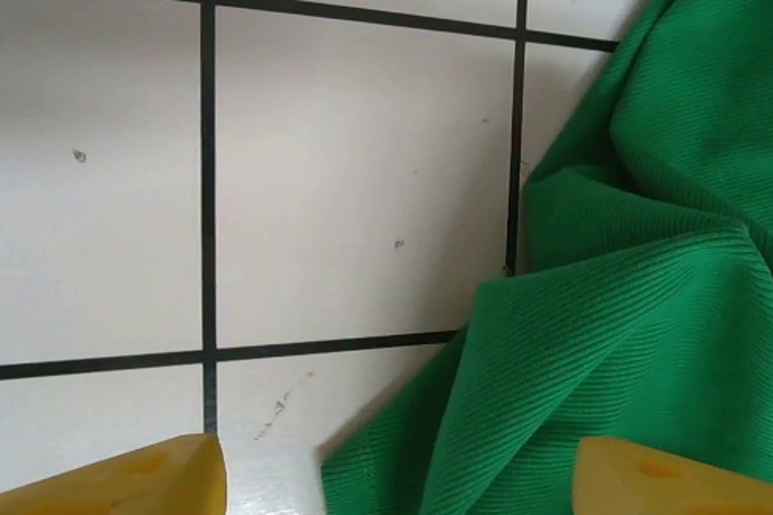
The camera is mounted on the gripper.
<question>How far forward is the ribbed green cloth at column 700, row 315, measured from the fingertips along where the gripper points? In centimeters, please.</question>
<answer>5.9 cm.</answer>
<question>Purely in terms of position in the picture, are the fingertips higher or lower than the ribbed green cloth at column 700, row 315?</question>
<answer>The fingertips are lower in the picture.</answer>
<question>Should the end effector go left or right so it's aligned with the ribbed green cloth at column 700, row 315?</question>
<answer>Hmm, right.</answer>
